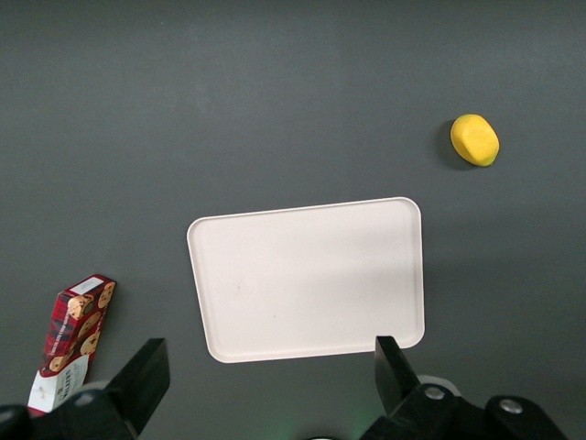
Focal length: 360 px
Prompt: Which of the cookie box near <75, 335> and the point at <39, 331> is the camera farther from?
Response: The point at <39, 331>, I'd say.

Prompt: How far away from the viewer does the point at <349, 256> sit?
Response: The point at <349, 256> sits about 58.4 centimeters away.

Prompt: Could you estimate how much farther the point at <128, 350> is from the camera than the point at <57, 22>?
Response: By about 11.5 centimeters.

